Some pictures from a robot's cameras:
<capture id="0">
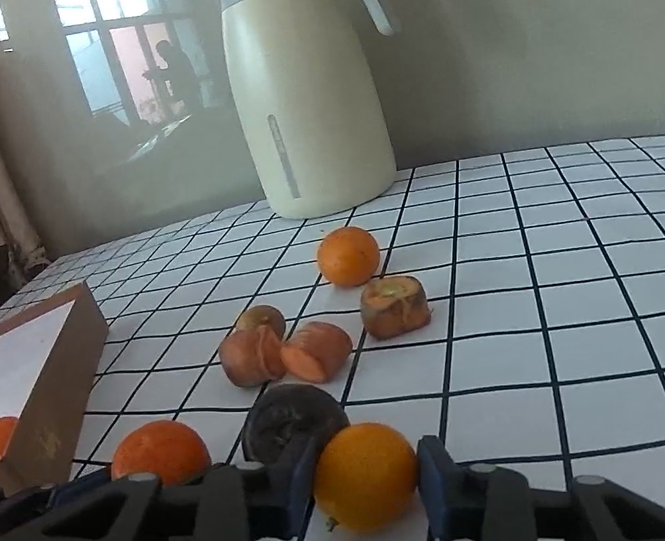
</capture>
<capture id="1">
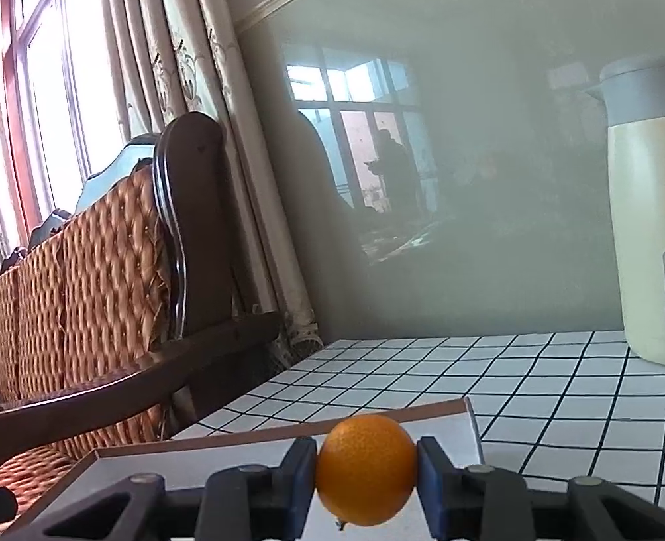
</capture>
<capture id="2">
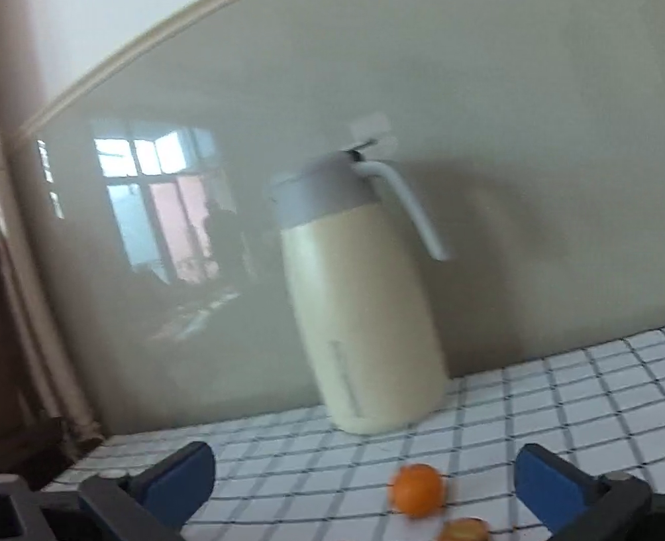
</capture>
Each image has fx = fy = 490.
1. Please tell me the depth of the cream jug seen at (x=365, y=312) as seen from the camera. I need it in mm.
448mm.
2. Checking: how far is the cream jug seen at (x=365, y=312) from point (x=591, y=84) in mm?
359mm.
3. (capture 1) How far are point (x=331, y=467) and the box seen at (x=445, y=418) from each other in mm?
217mm.
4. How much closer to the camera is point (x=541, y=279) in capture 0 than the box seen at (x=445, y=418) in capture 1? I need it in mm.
62mm.
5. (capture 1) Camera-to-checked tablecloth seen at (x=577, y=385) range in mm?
381mm.
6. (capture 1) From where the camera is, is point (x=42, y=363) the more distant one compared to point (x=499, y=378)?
Yes.
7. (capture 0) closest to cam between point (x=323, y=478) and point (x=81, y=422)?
Point (x=323, y=478).
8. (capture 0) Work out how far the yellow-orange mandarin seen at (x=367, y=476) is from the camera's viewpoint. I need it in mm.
119mm.
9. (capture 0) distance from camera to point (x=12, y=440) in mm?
184mm.
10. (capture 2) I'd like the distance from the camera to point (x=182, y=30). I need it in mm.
615mm.
